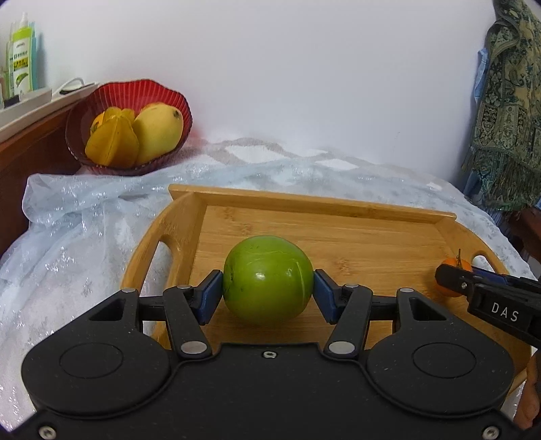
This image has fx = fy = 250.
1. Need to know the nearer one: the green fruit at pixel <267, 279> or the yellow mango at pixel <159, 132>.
green fruit
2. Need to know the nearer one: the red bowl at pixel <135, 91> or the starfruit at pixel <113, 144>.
starfruit
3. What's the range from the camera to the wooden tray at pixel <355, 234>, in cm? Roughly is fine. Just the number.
26
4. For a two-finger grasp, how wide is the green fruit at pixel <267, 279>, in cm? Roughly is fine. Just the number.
5
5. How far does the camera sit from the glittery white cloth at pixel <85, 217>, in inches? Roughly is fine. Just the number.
9
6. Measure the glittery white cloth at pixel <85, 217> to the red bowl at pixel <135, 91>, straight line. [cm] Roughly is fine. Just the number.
28
